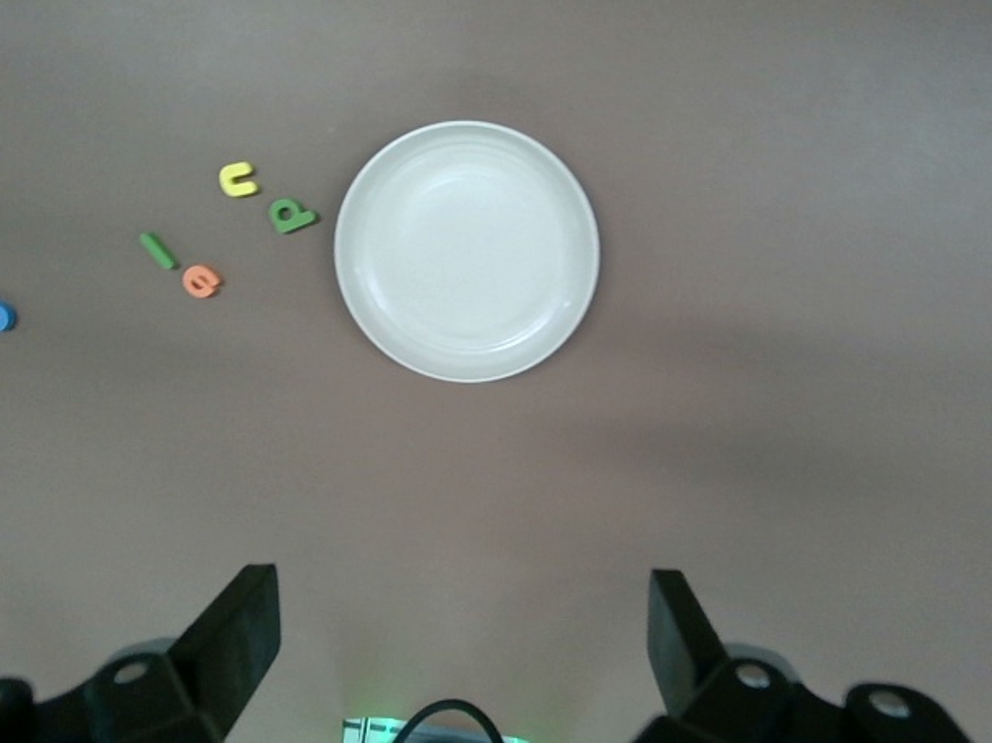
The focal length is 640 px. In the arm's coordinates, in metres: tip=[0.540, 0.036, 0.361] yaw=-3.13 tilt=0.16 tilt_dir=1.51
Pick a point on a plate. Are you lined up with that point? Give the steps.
Plate: pixel (465, 244)
Where the gripper would land: (498, 305)
Error right in the image ≈ -0.024 m
Error up in the image ≈ 0.048 m
Image right, in the arm's axes = (cos(yaw), sin(yaw)) = (cos(-3.13), sin(-3.13)) = (-1.000, -0.012)
Image up, in the arm's axes = (-sin(yaw), cos(yaw)) = (0.012, -1.000)
Move = error right × image right + error up × image up = -0.024 × (-1.000, -0.012) + 0.048 × (0.012, -1.000) = (0.025, -0.048) m
Target = tip + move = (0.540, 0.036) + (0.025, -0.048) = (0.565, -0.012) m
Distance to move = √(0.025² + (-0.048)²) = 0.054 m
Lined up (within 0.02 m)? 0.054 ≥ 0.02, so no
